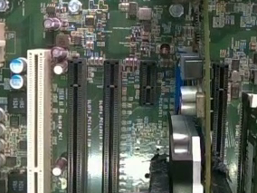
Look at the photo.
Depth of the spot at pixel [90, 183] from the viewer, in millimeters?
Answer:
222 millimeters
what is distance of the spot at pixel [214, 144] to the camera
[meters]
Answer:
0.210 meters
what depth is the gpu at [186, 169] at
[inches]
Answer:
5.2 inches
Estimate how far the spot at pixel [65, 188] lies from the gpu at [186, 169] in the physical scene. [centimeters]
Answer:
11.1 centimeters
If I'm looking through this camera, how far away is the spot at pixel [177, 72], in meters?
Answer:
0.204 meters
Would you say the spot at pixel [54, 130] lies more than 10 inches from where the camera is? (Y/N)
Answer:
N
